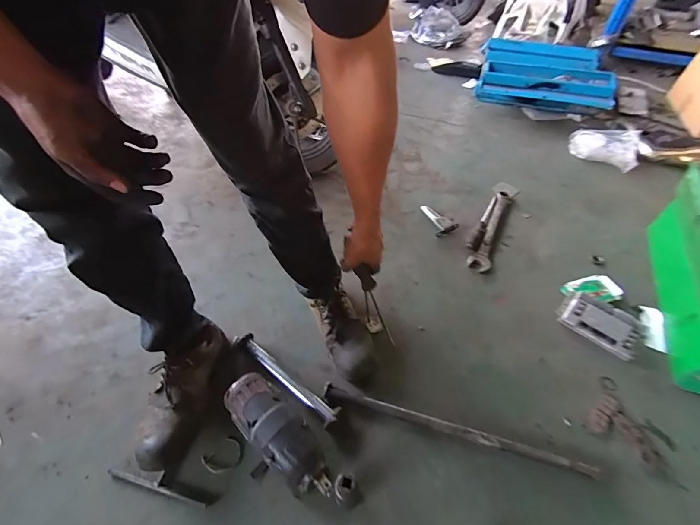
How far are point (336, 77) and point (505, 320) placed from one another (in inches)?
28.72

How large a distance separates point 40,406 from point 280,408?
0.584 metres

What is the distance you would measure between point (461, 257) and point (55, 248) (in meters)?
1.182

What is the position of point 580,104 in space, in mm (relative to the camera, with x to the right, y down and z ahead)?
(983, -674, 1397)

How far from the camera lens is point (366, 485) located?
1.883ft

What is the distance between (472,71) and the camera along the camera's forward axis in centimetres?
179.7

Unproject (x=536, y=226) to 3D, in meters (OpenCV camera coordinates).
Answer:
(0.584, -0.112, 1.028)

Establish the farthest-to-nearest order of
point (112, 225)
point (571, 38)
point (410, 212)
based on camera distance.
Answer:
point (571, 38)
point (410, 212)
point (112, 225)

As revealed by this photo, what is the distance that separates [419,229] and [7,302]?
1118 mm

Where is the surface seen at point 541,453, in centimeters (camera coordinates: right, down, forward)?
(35.1, 35.1, 60.0)

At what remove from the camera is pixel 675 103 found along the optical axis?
1576 millimetres

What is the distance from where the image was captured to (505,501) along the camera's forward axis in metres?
0.572

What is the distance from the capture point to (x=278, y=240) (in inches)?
23.69

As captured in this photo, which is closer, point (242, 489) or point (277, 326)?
point (242, 489)

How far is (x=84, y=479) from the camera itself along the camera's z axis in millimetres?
579

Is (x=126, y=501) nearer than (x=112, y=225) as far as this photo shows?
No

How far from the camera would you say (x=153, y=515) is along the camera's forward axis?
0.552m

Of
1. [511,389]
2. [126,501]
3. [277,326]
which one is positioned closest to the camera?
[126,501]

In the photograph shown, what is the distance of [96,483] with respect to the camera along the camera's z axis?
577 mm

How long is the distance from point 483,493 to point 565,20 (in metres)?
2.300

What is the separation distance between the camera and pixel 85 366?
28.25 inches

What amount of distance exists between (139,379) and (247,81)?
657 mm
